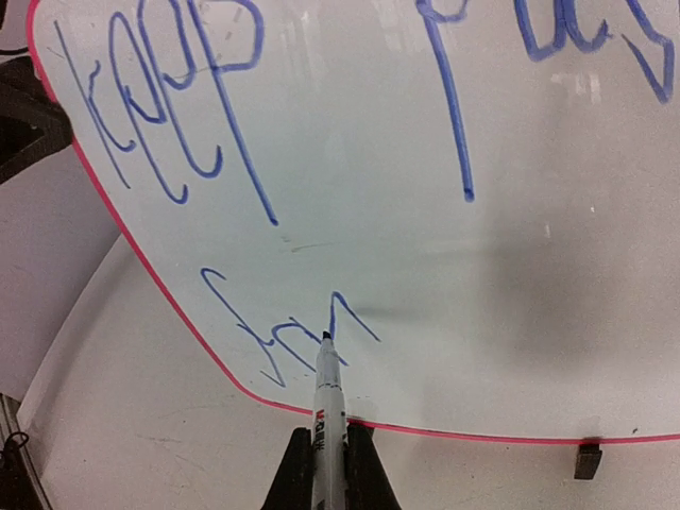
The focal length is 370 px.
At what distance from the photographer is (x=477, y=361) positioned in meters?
0.158

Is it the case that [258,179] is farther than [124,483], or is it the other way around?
[124,483]

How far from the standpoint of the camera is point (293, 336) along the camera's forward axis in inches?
7.56

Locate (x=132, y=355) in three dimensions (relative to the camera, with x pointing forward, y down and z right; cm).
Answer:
(39.2, 12.0, -24.4)

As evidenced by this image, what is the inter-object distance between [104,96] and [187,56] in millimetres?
53

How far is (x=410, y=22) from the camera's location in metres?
0.081

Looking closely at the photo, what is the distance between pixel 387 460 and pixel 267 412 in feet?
0.363

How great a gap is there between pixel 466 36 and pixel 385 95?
29mm

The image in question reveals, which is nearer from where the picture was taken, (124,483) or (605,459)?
(605,459)

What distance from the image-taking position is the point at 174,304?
0.711ft

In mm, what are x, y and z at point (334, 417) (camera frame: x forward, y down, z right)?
(101, 47, 1)

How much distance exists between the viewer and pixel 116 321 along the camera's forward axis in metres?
0.440

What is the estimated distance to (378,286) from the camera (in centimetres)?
14.7

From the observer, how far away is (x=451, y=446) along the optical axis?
0.220 meters

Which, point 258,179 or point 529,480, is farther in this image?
point 529,480

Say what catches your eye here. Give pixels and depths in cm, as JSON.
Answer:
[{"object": "marker", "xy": [329, 393], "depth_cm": 11.2}]

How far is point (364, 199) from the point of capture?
12.3cm

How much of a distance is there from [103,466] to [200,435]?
0.156m
